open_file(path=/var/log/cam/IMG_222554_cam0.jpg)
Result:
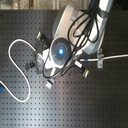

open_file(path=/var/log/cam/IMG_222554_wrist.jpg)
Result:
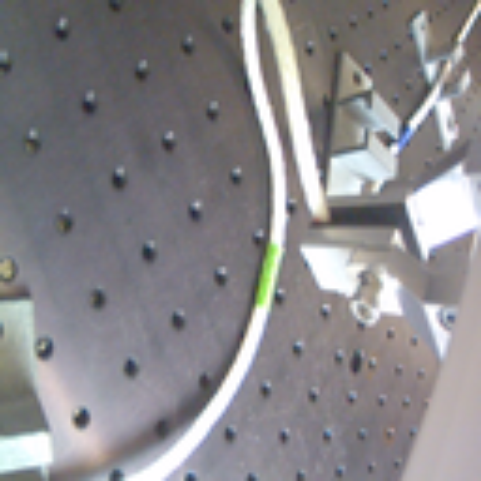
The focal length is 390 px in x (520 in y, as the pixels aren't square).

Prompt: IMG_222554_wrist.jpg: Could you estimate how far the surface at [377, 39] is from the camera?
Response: 244 millimetres

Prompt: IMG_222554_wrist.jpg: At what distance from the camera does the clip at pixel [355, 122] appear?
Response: 215 millimetres

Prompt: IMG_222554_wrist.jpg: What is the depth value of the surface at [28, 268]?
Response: 123 millimetres

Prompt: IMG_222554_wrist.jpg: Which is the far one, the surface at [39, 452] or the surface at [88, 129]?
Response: the surface at [88, 129]

